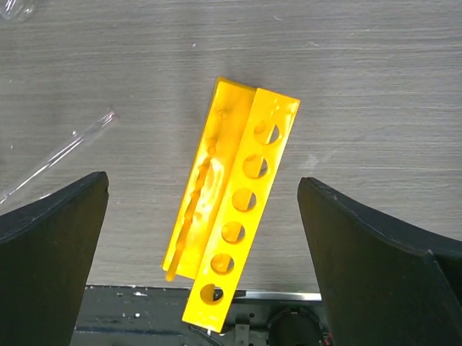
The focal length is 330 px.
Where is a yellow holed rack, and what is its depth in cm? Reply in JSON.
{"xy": [250, 120], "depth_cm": 28.8}
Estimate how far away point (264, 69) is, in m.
0.369
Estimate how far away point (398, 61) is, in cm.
36.1
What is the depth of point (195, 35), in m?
0.368
